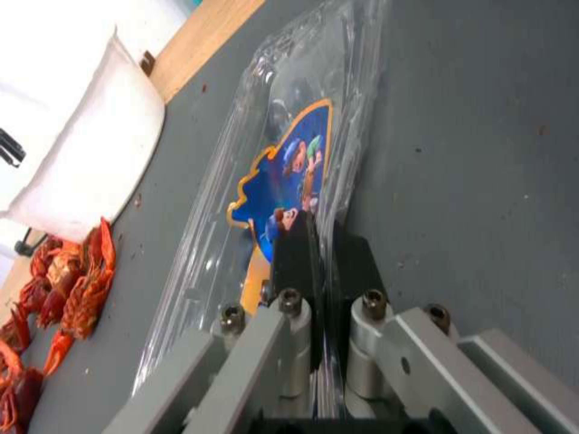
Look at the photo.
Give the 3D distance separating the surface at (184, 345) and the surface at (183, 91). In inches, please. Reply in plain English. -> The 3D distance between the surface at (184, 345) and the surface at (183, 91) comes to 14.4 in.
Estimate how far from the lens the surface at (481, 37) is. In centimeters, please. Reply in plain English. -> The distance from the camera to the surface at (481, 37) is 13.7 cm.
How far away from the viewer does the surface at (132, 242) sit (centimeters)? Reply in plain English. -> In camera coordinates, the surface at (132, 242) has a depth of 29.6 cm.
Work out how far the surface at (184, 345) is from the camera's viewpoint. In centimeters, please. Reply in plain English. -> The camera is separated from the surface at (184, 345) by 7.8 cm.
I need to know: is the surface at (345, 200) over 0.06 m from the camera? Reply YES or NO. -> YES
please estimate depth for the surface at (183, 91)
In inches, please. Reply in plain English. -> From the lens, the surface at (183, 91) is about 15.4 in away.
